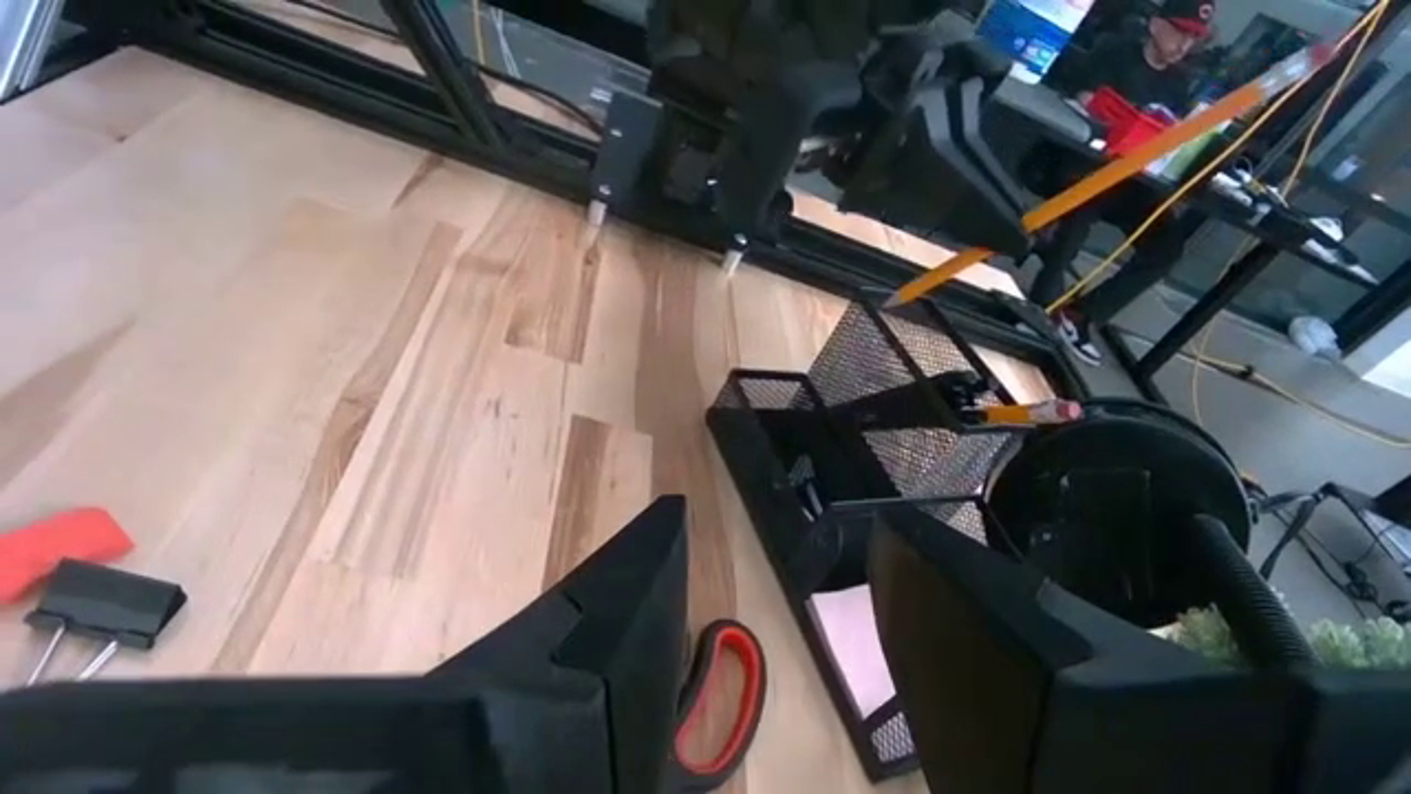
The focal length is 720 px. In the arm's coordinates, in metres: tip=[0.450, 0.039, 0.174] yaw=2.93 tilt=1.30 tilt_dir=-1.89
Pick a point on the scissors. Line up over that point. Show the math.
Scissors: pixel (728, 638)
Going straight down, the gripper lands: below the image
Gap right in the image ≈ 0.057 m
Gap up in the image ≈ 0.098 m
Image right, in the arm's axes = (cos(yaw), sin(yaw)) = (cos(2.93), sin(2.93)) = (-0.978, 0.210)
Image up, in the arm's axes = (-sin(yaw), cos(yaw)) = (-0.210, -0.978)
Move = gap right × image right + gap up × image up = 0.057 × (-0.978, 0.210) + 0.098 × (-0.210, -0.978) = (-0.076, -0.084) m
Target = tip + move = (0.450, 0.039) + (-0.076, -0.084) = (0.374, -0.045) m
Length of the move = √((-0.076)² + (-0.084)²) = 0.113 m
Lined up before the move (within 0.02 m)? 0.113 ≥ 0.02, so no
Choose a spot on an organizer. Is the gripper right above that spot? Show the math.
Organizer: pixel (845, 440)
Going straight down, the gripper lands: below the image
Gap right in the image ≈ 0.110 m
Gap up in the image ≈ 0.211 m
Image right, in the arm's axes = (cos(yaw), sin(yaw)) = (cos(2.93), sin(2.93)) = (-0.978, 0.210)
Image up, in the arm's axes = (-sin(yaw), cos(yaw)) = (-0.210, -0.978)
Move = gap right × image right + gap up × image up = 0.110 × (-0.978, 0.210) + 0.211 × (-0.210, -0.978) = (-0.152, -0.183) m
Target = tip + move = (0.450, 0.039) + (-0.152, -0.183) = (0.298, -0.144) m
Length of the move = √((-0.152)² + (-0.183)²) = 0.238 m
Lined up (within 0.02 m)? 0.238 ≥ 0.02, so no
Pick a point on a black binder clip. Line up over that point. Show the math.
Black binder clip: pixel (111, 605)
Going straight down, the gripper lands: below the image
Gap right in the image ≈ -0.147 m
Gap up in the image ≈ 0.054 m
Image right, in the arm's axes = (cos(yaw), sin(yaw)) = (cos(2.93), sin(2.93)) = (-0.978, 0.210)
Image up, in the arm's axes = (-sin(yaw), cos(yaw)) = (-0.210, -0.978)
Move = gap right × image right + gap up × image up = -0.147 × (-0.978, 0.210) + 0.054 × (-0.210, -0.978) = (0.132, -0.084) m
Target = tip + move = (0.450, 0.039) + (0.132, -0.084) = (0.582, -0.045) m
Length of the move = √(0.132² + (-0.084)²) = 0.156 m
Lined up before the move (within 0.02 m)? 0.156 ≥ 0.02, so no
